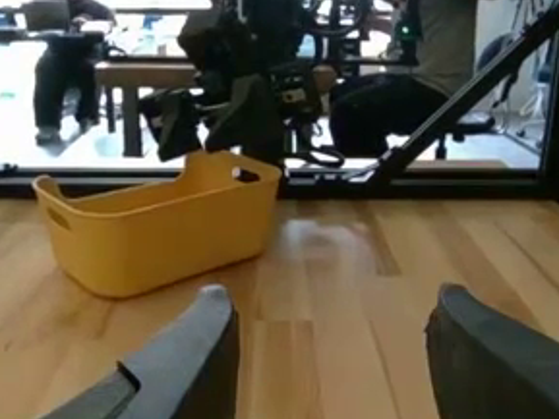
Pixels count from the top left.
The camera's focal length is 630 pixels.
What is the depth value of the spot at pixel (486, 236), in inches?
29 inches.
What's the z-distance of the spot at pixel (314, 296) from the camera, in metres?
Maybe 0.61 metres.
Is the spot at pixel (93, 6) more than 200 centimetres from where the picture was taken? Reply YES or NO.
YES.
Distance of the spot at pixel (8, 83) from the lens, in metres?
3.92 metres, roughly.
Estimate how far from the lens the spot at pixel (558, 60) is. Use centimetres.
The depth is 86 centimetres.
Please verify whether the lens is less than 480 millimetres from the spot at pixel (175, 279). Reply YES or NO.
NO.
